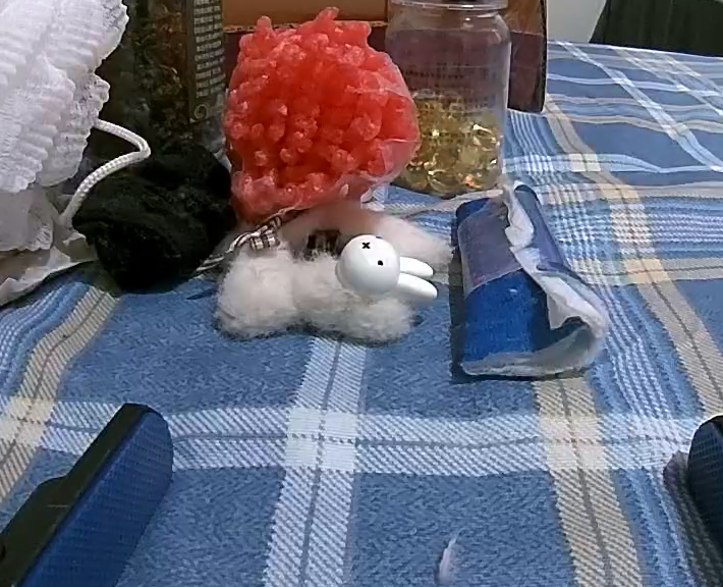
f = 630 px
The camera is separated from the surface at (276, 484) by 0.107 meters.
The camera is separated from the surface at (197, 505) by 0.103 meters.
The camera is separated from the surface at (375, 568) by 0.092 meters.
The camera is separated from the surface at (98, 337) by 0.145 meters.
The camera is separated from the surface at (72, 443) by 0.115 meters.
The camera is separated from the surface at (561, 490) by 0.103 meters.
